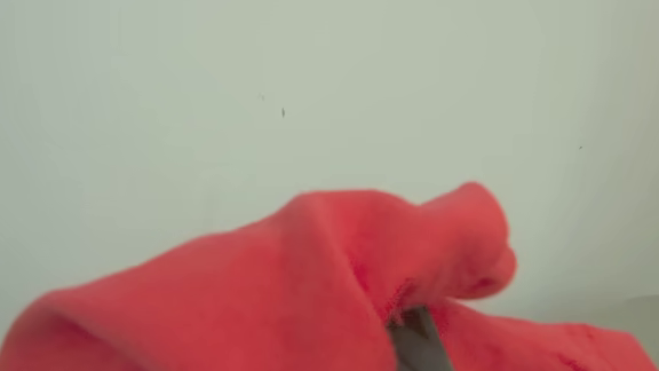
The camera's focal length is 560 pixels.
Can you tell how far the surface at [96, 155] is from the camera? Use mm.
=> 575 millimeters
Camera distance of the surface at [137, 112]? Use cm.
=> 58.0 centimeters
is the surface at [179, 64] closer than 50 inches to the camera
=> Yes
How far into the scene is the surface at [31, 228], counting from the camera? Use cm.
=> 56.7 centimeters
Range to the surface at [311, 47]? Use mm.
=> 633 millimeters
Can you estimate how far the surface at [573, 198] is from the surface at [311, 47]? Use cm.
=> 47.9 centimeters
